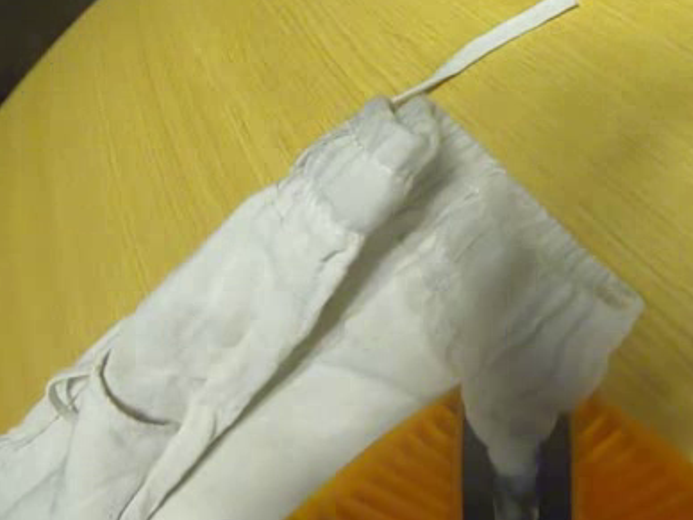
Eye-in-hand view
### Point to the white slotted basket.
This image doesn't seem to have a white slotted basket in it.

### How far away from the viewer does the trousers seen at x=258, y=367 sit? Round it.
In this image, the depth of the trousers seen at x=258, y=367 is roughly 8 inches.

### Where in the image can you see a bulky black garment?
I don't see a bulky black garment.

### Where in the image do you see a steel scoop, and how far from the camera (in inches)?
I can't find the steel scoop in this picture.

